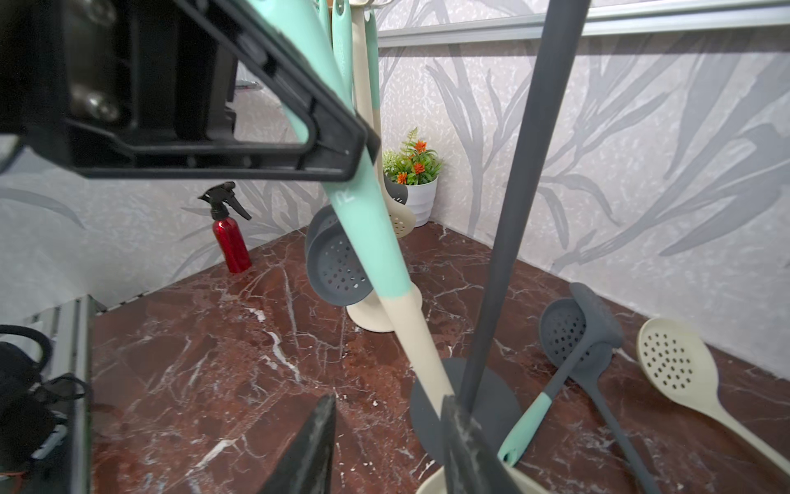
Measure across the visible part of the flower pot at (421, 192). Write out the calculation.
Actual size ≈ 10.7 cm
Opposite edges: (421, 225), (422, 184)
Apparent size = √((422 - 421)² + (225 - 184)²) = 41 px
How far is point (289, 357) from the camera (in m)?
0.43
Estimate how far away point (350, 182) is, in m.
0.09
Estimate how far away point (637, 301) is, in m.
0.49
